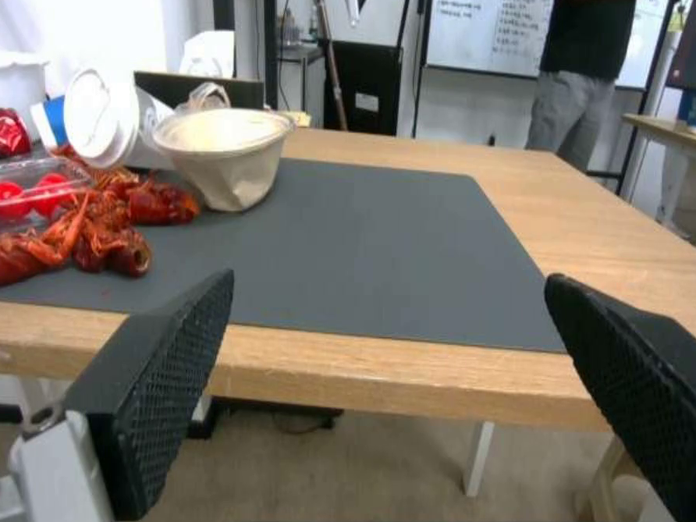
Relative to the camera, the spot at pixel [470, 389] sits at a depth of 23.0 cm.
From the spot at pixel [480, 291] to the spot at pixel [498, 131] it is 278.6 cm.
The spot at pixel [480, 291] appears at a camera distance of 32.0 cm.
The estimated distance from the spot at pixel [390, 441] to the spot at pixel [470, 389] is 102.2 cm.
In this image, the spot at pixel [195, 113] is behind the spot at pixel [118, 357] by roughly 40.9 cm.
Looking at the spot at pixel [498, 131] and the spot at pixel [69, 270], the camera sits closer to the spot at pixel [69, 270].
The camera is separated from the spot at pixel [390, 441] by 118.2 cm.
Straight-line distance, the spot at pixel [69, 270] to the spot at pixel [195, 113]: 22.7 cm.
